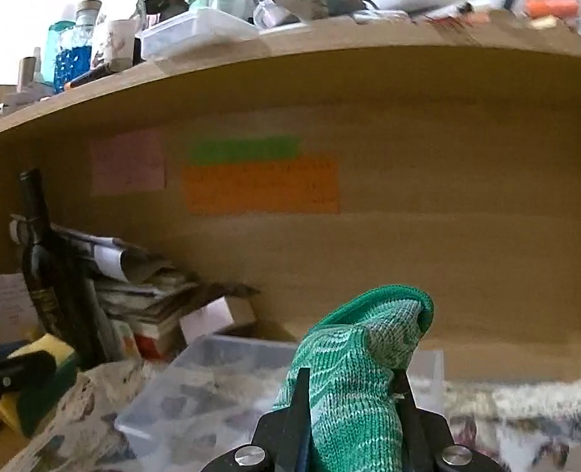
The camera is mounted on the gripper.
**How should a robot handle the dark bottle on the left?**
Grip it firmly, keep it upright

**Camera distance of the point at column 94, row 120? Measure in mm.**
388 mm

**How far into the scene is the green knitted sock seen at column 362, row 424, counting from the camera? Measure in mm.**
77 mm

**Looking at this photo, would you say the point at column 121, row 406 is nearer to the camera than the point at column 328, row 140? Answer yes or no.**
yes

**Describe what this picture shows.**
A gripper holds up a green and white knitted item in front of a clear plastic bin, with a dark bottle, stacked papers and a cluttered shelf around it.

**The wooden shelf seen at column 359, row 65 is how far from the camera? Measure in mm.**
257 mm

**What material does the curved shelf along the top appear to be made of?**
Wood

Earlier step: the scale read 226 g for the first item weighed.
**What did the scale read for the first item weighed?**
226 g

